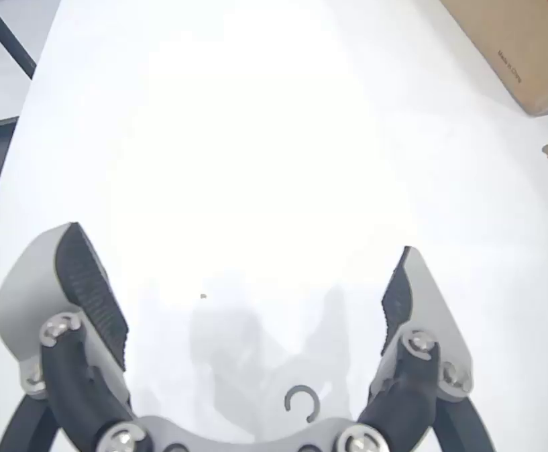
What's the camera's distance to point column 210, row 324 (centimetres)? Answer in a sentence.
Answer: The distance from the camera to point column 210, row 324 is 18.1 cm.
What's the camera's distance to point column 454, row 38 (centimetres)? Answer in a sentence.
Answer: The distance from the camera to point column 454, row 38 is 27.5 cm.
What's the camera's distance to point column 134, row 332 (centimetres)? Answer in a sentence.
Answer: The distance from the camera to point column 134, row 332 is 18.2 cm.
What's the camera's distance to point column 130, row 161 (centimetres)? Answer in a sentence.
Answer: The distance from the camera to point column 130, row 161 is 24.1 cm.
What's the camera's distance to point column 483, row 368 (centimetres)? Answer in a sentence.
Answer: The distance from the camera to point column 483, row 368 is 16.6 cm.
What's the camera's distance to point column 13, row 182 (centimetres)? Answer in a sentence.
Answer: The distance from the camera to point column 13, row 182 is 24.0 cm.
